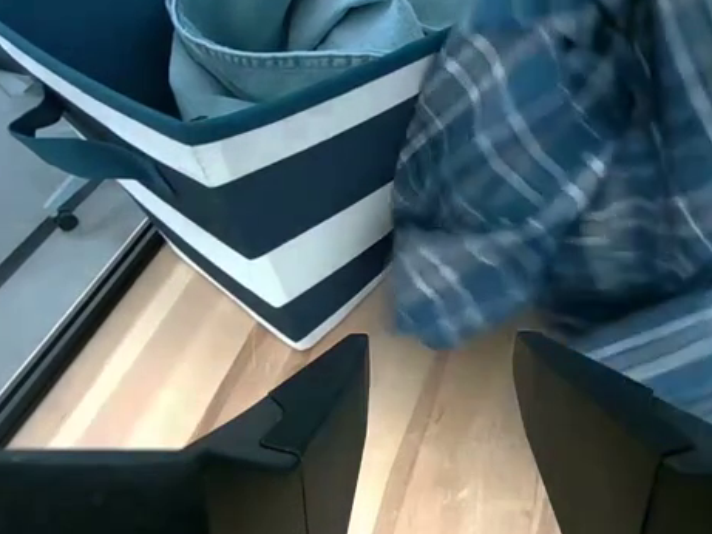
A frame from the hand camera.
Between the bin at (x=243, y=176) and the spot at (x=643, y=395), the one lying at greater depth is the bin at (x=243, y=176).
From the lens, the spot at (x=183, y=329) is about 19.3 in away.
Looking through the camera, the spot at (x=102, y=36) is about 15.8 in away.
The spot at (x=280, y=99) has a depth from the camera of 9.5 in.
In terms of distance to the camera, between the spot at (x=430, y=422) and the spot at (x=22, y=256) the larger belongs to the spot at (x=22, y=256).
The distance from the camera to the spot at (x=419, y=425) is 16.3 in.
